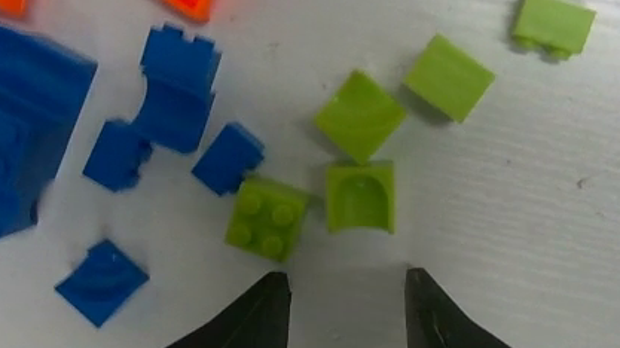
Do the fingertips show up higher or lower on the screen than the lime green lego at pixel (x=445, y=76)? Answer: lower
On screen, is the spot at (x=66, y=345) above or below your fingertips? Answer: below
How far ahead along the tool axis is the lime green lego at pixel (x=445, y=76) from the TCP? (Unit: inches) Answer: 0.8 inches
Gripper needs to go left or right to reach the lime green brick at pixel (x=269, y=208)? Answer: left
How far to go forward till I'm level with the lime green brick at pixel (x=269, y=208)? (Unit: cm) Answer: 0.7 centimetres
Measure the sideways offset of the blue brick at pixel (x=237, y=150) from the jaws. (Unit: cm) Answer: 2.6 centimetres left
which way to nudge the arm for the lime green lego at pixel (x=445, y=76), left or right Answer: right
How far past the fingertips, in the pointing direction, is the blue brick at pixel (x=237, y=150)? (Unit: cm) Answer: 2.0 centimetres
